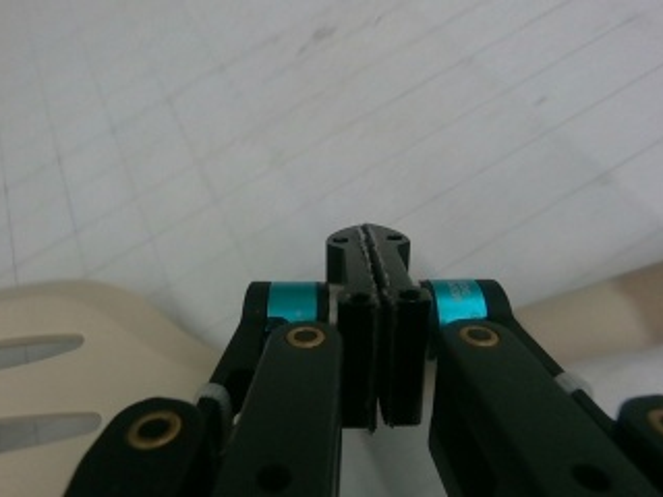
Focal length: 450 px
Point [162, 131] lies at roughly 0.166 m from the camera.
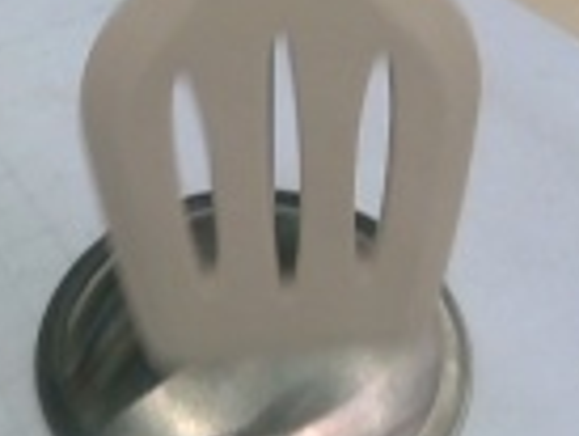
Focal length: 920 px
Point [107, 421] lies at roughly 0.296 m from the camera.
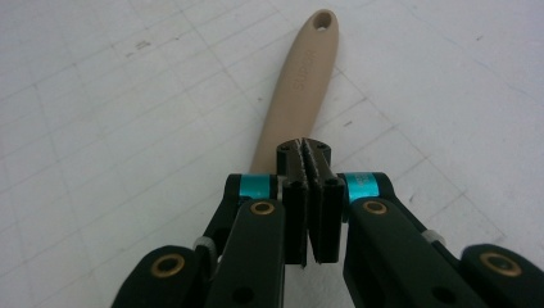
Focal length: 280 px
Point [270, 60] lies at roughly 0.151 m from the camera.
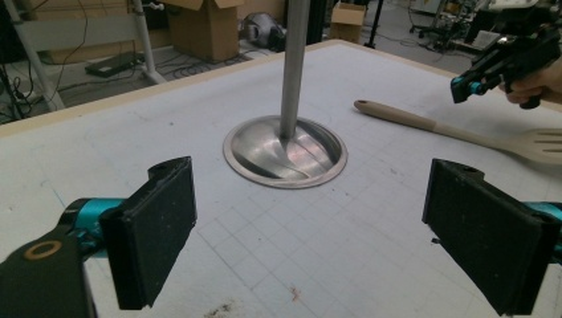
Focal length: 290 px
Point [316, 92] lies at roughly 0.489 m from the camera.
